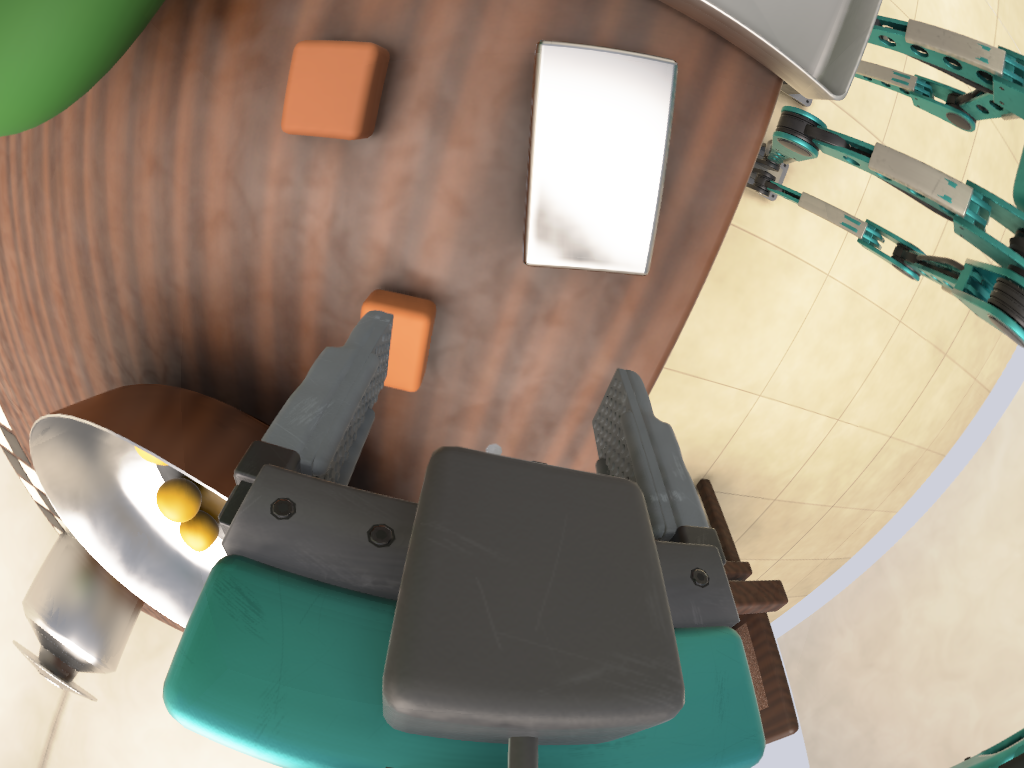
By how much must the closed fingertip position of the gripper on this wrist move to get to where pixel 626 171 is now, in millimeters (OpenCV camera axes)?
(61, -100, 26)

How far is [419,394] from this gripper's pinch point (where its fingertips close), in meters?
0.163

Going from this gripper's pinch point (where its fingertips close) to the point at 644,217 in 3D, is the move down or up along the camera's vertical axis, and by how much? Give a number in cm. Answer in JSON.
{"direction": "up", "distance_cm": 8.1}

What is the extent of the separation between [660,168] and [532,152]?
0.211 ft

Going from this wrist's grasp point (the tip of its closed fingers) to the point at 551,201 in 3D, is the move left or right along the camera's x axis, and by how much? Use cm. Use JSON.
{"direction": "right", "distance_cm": 2.4}

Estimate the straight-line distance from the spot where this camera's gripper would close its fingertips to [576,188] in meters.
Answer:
0.104

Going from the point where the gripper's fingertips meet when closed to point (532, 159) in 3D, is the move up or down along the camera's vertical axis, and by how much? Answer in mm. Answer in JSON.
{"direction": "up", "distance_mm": 104}

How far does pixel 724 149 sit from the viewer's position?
20.1 cm

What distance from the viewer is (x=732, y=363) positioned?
1.143 meters

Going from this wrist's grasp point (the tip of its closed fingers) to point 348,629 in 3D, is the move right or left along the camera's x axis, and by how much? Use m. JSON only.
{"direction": "left", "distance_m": 0.018}

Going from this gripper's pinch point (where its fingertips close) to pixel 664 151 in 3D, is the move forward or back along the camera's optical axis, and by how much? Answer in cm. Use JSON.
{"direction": "forward", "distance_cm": 1.9}

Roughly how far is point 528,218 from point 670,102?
9.5 cm

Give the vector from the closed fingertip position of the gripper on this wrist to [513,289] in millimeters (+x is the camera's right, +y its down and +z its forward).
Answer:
(6, -54, 102)

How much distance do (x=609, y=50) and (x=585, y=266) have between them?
4.49 inches

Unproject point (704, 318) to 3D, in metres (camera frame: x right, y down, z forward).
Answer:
(0.528, -0.180, 1.064)

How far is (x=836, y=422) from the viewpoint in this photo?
1.273 metres

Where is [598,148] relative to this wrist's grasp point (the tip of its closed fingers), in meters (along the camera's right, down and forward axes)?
(0.046, -0.109, 0.021)

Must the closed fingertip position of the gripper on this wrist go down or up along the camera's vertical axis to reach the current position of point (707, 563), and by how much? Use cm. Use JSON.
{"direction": "down", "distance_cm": 4.2}

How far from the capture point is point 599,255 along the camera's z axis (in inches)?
8.29

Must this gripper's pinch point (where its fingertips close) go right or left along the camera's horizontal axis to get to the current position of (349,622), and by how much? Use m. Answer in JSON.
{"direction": "left", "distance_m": 0.018}
